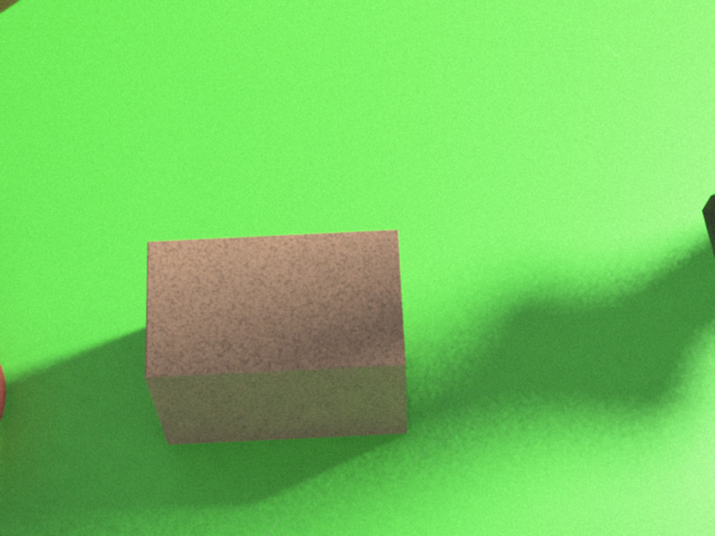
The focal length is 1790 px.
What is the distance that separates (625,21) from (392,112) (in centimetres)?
14.1

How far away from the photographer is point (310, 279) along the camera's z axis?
824 millimetres

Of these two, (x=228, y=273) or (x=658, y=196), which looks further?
(x=658, y=196)

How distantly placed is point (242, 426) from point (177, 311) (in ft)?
0.251

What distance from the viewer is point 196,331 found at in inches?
32.06

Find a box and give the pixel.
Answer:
[276, 336]

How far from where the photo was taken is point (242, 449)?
0.878 meters

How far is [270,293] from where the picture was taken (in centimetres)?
82.2

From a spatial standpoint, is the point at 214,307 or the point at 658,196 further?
the point at 658,196

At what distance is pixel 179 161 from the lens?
954 millimetres

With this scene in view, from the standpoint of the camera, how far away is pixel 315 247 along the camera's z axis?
832 mm

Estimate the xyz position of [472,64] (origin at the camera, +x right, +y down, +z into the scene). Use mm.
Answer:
(63, -111, 976)

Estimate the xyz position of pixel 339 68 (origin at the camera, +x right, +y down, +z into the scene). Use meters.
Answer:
(-0.010, -0.109, 0.977)

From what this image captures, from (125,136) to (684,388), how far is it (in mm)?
324

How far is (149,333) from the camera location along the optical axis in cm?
81.5

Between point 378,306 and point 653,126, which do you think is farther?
point 653,126

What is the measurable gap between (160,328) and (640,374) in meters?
0.244

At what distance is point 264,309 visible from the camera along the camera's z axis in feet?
2.685
